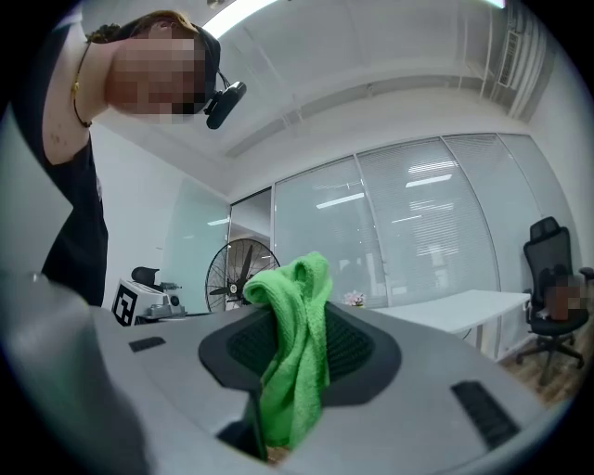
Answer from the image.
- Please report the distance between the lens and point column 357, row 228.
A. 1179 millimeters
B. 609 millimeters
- A
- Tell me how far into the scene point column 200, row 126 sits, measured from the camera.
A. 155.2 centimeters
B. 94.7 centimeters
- A
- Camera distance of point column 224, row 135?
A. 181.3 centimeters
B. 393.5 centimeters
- A
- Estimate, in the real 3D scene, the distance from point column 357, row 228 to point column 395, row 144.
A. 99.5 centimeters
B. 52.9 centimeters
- A
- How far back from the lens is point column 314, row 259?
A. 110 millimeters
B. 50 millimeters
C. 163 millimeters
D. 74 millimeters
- A
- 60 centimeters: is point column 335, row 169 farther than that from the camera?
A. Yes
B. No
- A
